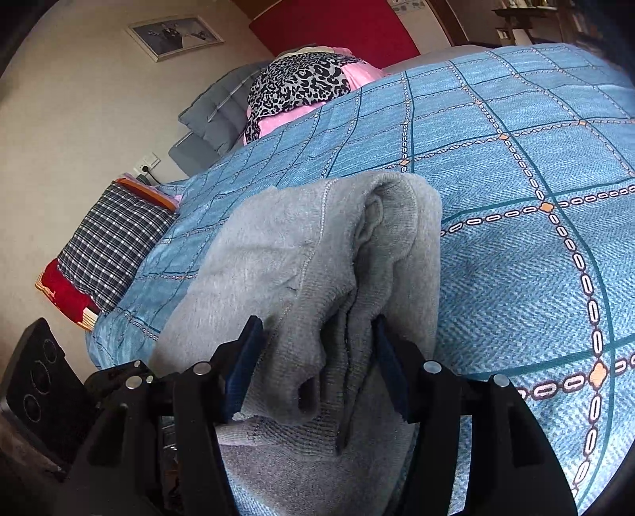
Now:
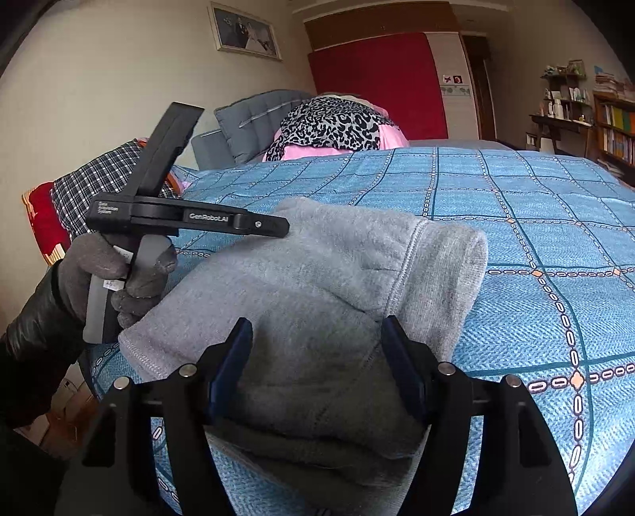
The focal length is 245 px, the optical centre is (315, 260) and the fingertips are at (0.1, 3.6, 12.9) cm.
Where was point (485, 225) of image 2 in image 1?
[474, 151]
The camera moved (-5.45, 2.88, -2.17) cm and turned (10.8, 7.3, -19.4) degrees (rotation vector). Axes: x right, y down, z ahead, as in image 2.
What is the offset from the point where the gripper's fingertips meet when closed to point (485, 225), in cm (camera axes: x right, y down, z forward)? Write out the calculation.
Match in image 1: (474, 151)
Lens distortion: significant, but it mostly cancels in the depth
With the camera's turn undone = (474, 151) rotated by (-10.8, -7.3, 19.4) degrees = (444, 254)
Parallax in x = 444 − 485 = -41 px
Pixels from centre = 444 − 315 = 129 px
Depth = (focal length × move right − pixels from centre × move ahead) / parallax = (245 × (-5.45) − 129 × (-2.17)) / (-41) = (-1335.25 − (-279.93)) / (-41) = -1055.32 / (-41) = 25.7 cm
Right of the camera ≈ 21.9 cm
Down from the camera ≈ -4.5 cm
From the fingertips = (right, down, depth) − fingertips = (21.9, -4.5, 25.7) − (0.1, 3.6, 12.9) = (21.8, -8.1, 12.8) cm
Would the fingertips close on that exact spot? no
